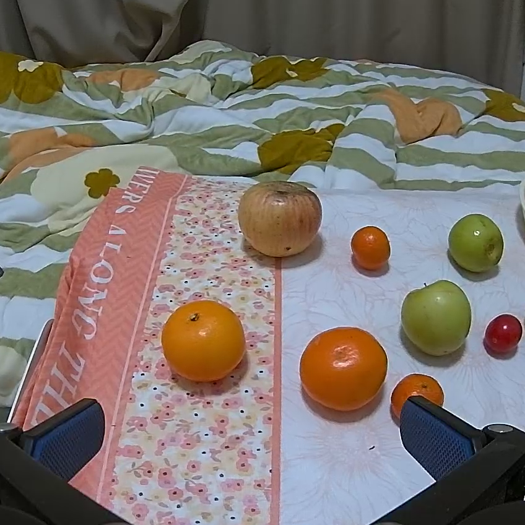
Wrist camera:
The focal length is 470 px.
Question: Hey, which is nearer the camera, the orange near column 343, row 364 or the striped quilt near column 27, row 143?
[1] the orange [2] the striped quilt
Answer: 1

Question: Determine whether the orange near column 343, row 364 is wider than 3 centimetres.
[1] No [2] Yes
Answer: 2

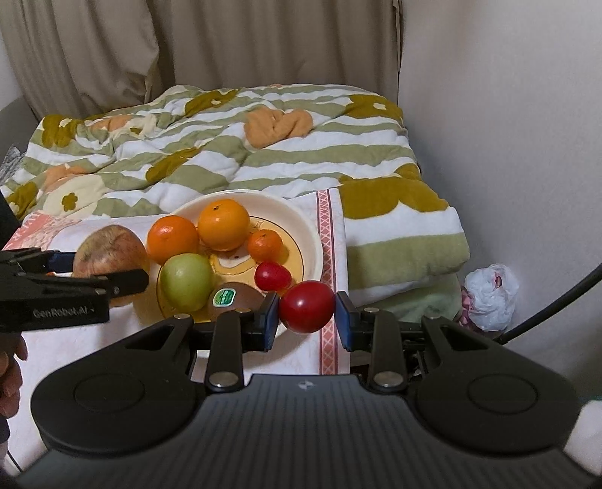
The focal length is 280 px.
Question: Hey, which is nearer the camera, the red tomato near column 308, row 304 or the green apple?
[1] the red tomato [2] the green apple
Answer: 1

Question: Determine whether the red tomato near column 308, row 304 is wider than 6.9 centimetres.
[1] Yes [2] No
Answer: 2

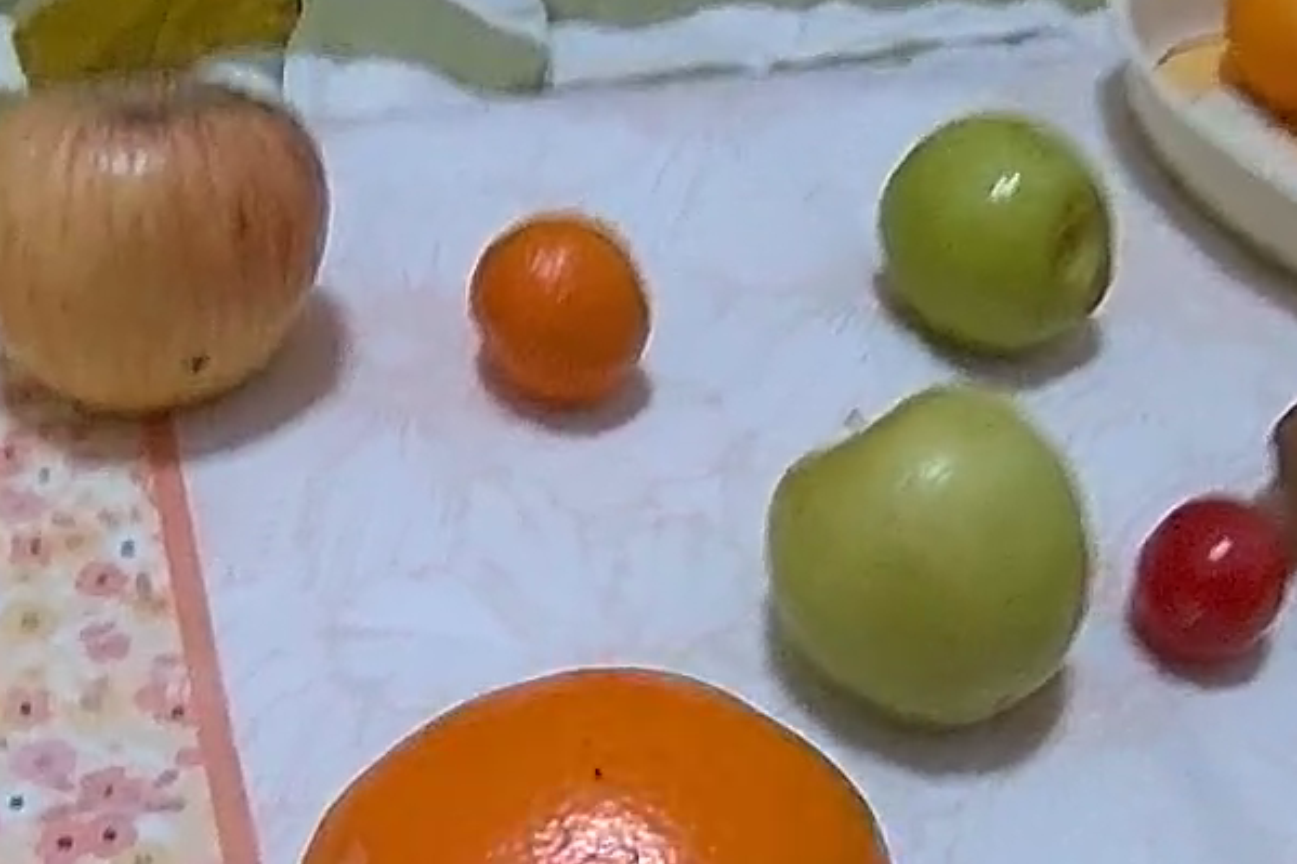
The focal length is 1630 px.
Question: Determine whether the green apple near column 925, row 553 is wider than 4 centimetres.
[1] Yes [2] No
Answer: 1

